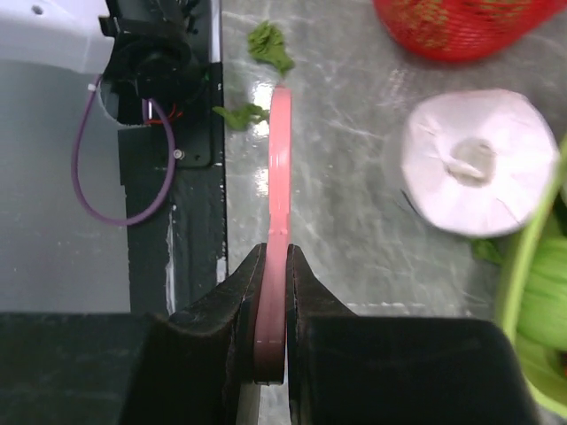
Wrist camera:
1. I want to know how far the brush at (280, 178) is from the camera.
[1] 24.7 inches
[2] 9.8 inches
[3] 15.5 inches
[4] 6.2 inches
[4]
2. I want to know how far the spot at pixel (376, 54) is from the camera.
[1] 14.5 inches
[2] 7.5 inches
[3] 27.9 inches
[1]
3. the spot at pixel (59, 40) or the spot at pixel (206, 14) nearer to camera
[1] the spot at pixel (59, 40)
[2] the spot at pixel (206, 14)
[1]
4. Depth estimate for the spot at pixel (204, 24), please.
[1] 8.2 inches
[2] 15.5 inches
[2]
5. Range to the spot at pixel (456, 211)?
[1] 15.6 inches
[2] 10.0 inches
[2]
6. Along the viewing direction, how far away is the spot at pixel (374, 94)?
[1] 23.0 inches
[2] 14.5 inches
[2]
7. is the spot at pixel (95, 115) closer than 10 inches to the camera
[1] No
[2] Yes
[1]
